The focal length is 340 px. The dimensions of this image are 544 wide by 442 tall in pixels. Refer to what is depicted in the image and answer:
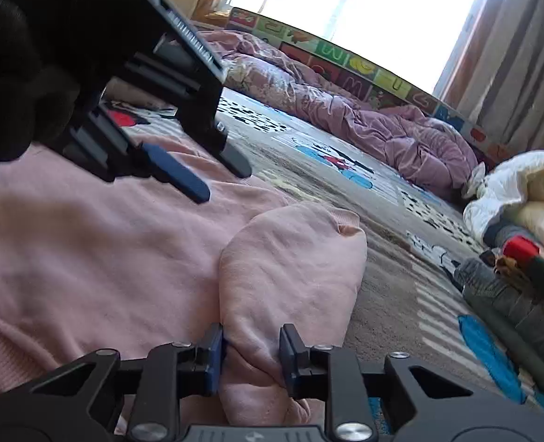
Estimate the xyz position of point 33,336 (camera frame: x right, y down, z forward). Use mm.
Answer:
(-98, 46, 112)

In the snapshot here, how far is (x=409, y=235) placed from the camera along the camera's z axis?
1.705 ft

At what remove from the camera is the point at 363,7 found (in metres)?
1.636

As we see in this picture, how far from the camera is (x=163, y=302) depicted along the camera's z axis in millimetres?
168

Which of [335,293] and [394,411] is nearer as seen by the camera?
[394,411]

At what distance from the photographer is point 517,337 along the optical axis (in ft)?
1.048

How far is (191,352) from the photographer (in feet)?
0.305

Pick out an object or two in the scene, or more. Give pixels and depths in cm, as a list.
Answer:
- purple quilt [373,121]: 148.6 cm

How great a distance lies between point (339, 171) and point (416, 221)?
19.1cm

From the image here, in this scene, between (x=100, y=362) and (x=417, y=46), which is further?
(x=417, y=46)

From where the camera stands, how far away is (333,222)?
328 millimetres

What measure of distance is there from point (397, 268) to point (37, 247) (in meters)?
0.343

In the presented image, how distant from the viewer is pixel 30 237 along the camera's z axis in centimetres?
15.7

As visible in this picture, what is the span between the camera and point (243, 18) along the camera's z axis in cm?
171.2

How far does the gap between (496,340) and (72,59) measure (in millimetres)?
457

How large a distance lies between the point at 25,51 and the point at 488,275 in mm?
475

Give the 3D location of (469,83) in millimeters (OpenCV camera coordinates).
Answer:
(1058, -751, 1538)

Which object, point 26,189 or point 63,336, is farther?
point 26,189
